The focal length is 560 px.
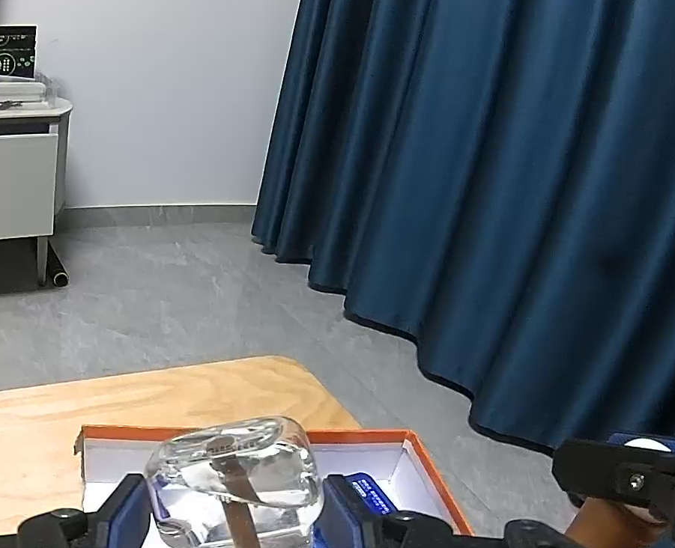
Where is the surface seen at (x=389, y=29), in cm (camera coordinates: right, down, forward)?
(15.6, -64.2, 137.3)

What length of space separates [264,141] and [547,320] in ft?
3.693

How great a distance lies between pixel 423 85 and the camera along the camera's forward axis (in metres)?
1.292

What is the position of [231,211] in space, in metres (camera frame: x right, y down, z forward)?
(-0.362, -0.221, 1.916)

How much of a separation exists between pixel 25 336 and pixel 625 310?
123.0 centimetres

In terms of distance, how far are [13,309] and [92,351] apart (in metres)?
0.255

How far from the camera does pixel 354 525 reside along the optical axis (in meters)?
0.112

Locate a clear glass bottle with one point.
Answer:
[239,498]

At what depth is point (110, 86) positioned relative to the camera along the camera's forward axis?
4.840 feet

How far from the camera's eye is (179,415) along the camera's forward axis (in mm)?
414

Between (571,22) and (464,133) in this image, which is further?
(464,133)

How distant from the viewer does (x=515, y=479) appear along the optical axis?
1.071 meters

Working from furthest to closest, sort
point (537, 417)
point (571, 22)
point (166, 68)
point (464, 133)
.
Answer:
point (166, 68), point (464, 133), point (537, 417), point (571, 22)

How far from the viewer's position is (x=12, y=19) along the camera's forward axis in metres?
1.221

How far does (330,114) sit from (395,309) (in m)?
0.588

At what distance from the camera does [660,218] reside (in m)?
0.922

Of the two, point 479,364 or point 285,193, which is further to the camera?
point 285,193

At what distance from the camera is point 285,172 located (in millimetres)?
1700
